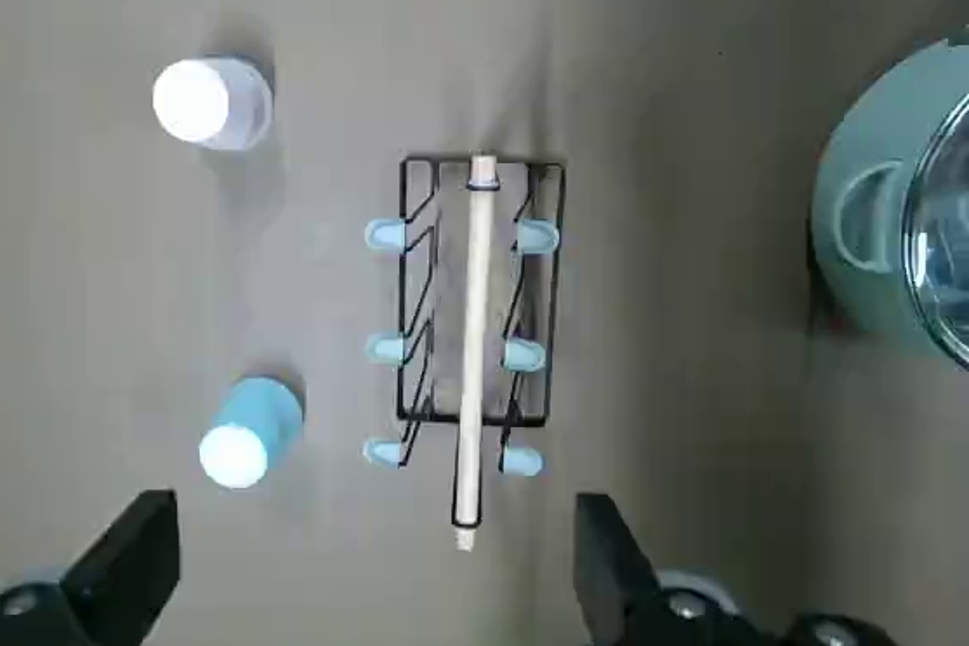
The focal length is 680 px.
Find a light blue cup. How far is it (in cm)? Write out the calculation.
Pixel: (254, 431)
Opposite edges: (220, 483), (282, 383)
Size in pixels = √((282 - 220)² + (483 - 383)²) = 118 px
Actual size ≈ 10.1 cm
Depth = focal length × actual size / size in pixels = 680 × 10.1 / 118 = 58.2 cm
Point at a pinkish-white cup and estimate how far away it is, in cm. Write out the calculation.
Pixel: (214, 103)
Opposite edges: (213, 56), (213, 150)
Size in pixels = 150 - 56 = 94 px
Actual size ≈ 6.9 cm
Depth = focal length × actual size / size in pixels = 680 × 6.9 / 94 = 49.9 cm
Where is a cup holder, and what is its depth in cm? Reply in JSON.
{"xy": [474, 309], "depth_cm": 39.9}
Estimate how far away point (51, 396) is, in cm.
63.2
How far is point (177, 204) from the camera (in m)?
0.583
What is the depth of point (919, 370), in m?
0.563
